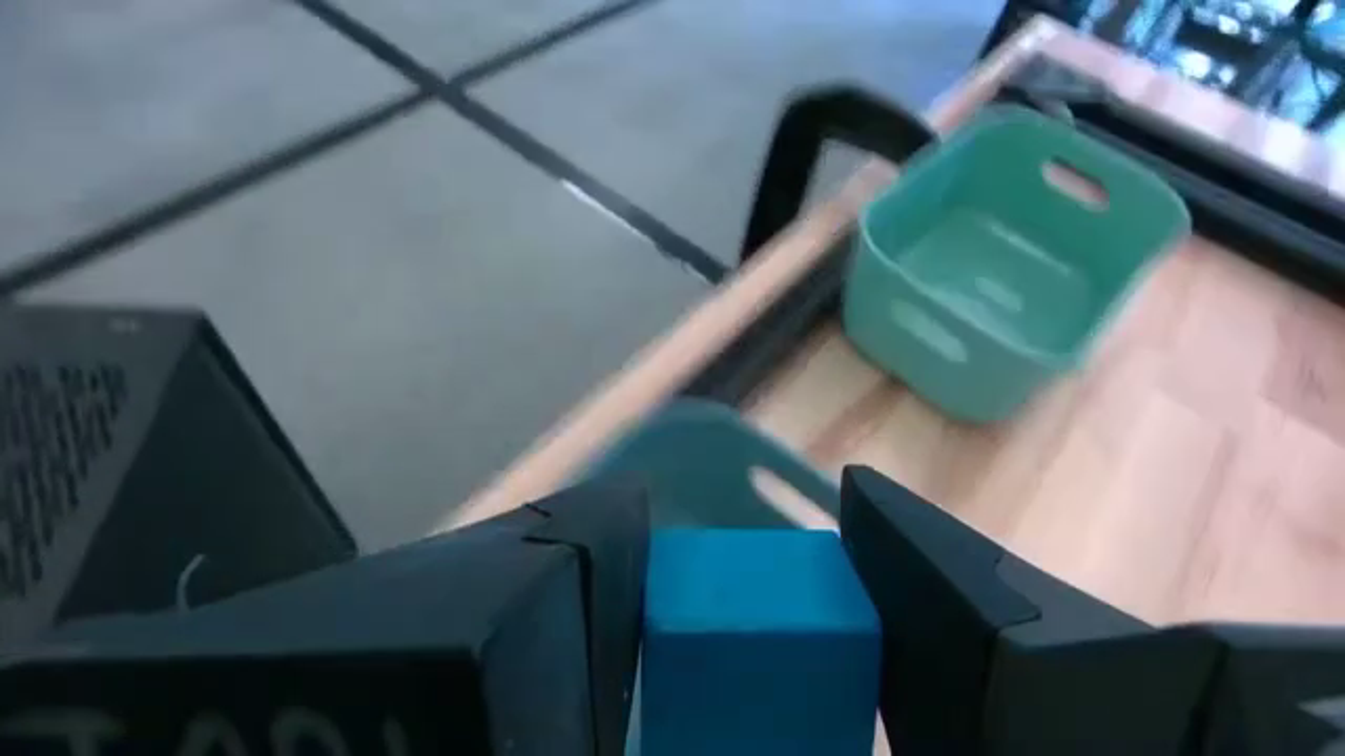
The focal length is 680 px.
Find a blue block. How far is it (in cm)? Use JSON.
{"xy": [763, 633], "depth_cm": 8.1}
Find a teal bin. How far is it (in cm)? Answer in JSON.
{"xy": [1024, 221], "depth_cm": 35.4}
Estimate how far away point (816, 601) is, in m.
0.086
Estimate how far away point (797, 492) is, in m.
0.209
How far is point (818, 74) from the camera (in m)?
2.076
